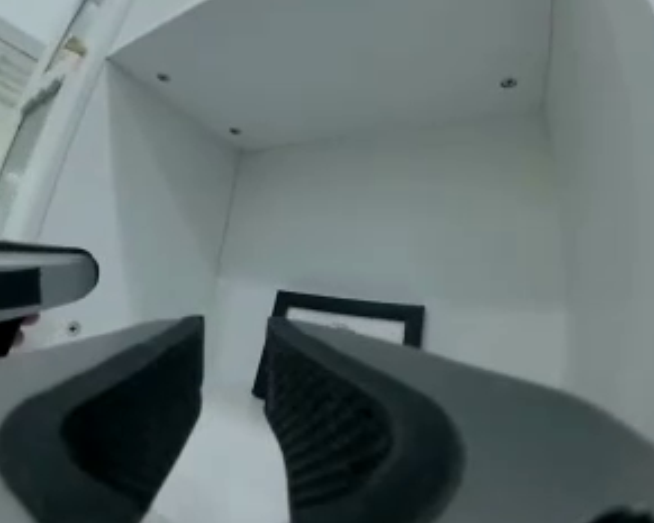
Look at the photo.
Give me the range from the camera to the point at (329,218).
Around 391 mm
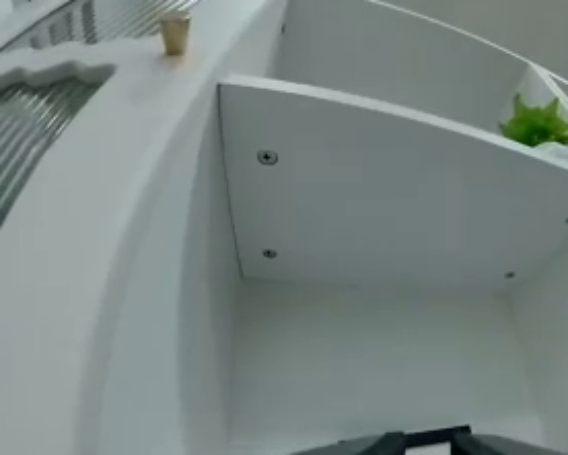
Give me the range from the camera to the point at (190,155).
Around 187 mm
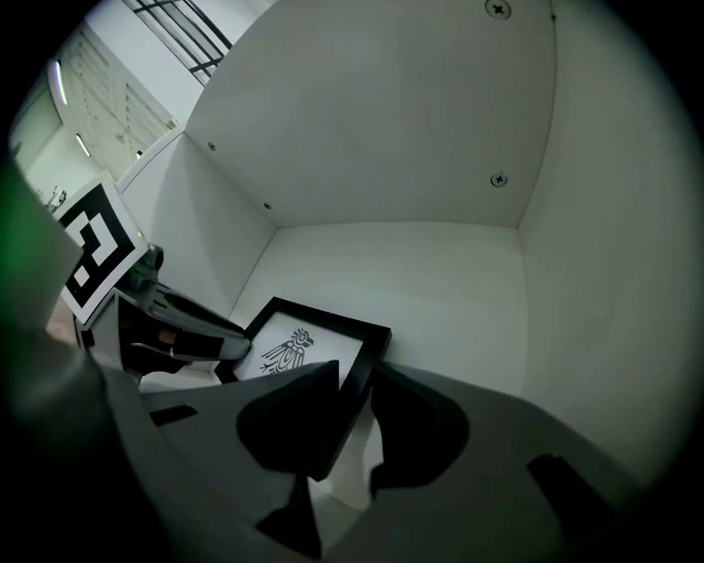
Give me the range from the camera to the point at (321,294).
Around 188 mm
